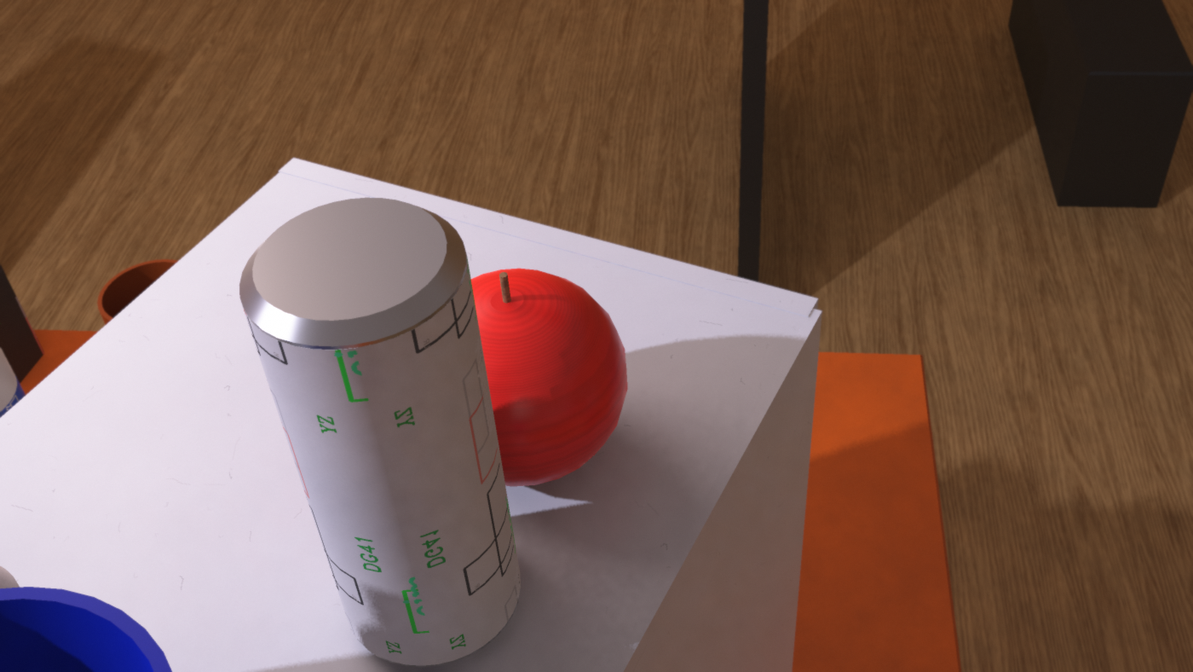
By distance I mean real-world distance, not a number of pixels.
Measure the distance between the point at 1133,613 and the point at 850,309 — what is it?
0.69 m

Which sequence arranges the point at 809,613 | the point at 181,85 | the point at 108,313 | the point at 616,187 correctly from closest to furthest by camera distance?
the point at 809,613 < the point at 108,313 < the point at 616,187 < the point at 181,85

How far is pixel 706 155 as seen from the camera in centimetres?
251.3

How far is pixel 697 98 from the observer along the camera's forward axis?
2671 mm

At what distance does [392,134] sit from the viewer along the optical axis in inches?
103.91

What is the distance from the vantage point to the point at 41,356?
3.140 ft

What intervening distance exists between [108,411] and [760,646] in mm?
281

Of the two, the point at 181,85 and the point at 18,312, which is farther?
the point at 181,85

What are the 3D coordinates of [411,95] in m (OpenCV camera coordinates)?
(-0.409, -0.529, 2.748)

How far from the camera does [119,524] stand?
40.8 cm

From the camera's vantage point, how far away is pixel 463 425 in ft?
1.00

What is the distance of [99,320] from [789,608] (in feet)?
6.39

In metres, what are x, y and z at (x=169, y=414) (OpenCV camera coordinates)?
(-0.153, 0.028, 0.445)

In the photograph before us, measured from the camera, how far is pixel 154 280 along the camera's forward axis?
3.025 feet

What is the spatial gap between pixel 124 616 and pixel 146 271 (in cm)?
71.5

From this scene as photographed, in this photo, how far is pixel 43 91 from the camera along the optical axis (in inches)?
112.52

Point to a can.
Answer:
(389, 422)

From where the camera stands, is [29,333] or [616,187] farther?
[616,187]
